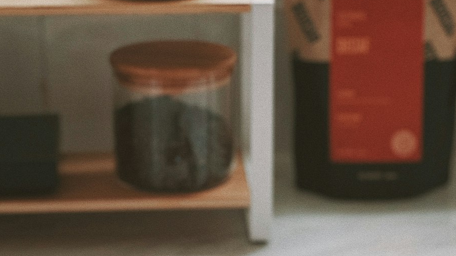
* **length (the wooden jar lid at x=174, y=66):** 0.095 m
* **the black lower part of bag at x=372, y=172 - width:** 0.133 m
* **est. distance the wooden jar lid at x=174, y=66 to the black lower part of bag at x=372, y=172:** 0.198 m
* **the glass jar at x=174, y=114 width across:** 0.119 m
